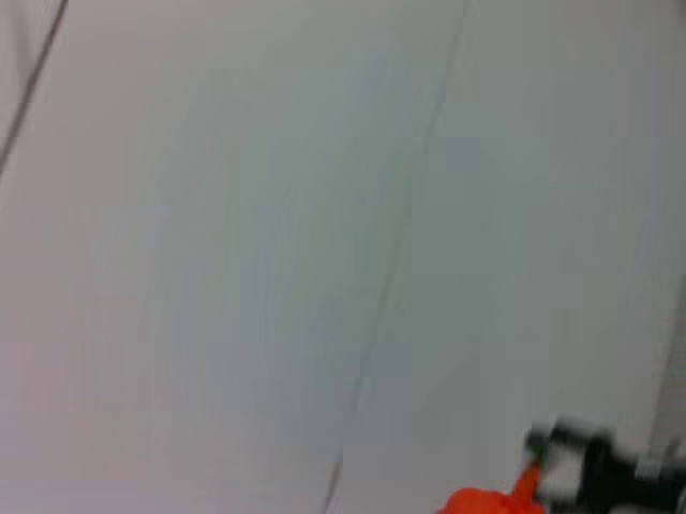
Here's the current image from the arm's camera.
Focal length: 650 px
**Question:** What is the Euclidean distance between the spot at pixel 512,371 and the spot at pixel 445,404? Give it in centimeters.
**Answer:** 11.3 centimeters

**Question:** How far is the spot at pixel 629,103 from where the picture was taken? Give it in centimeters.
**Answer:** 85.4 centimeters

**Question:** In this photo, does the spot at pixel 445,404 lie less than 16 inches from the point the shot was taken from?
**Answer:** no

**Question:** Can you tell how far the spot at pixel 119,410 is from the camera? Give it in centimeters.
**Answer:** 43.8 centimeters

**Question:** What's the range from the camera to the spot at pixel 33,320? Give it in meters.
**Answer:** 0.398 meters

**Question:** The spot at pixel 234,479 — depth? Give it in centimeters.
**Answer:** 50.5 centimeters

